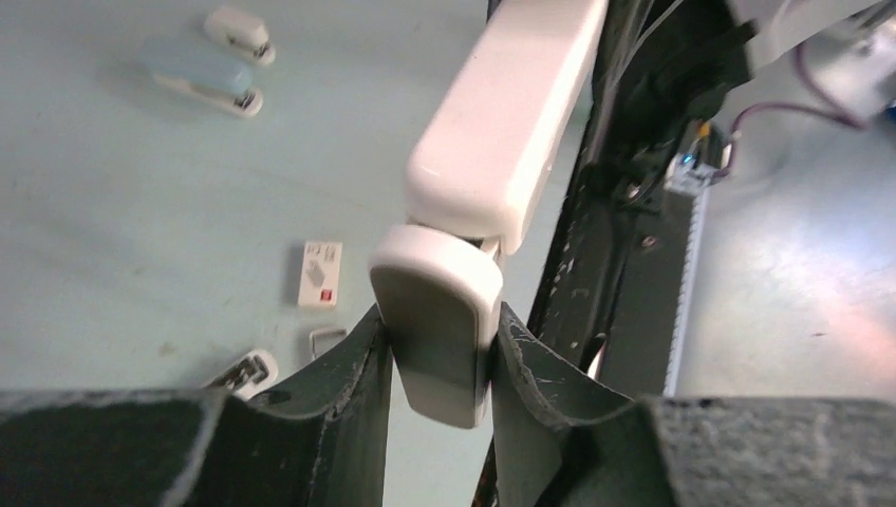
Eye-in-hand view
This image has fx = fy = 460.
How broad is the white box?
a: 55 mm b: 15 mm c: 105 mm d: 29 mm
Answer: d
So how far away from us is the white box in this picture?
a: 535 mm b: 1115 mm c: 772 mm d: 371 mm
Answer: d
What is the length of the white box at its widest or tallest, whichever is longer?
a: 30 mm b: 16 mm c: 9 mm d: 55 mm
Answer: d
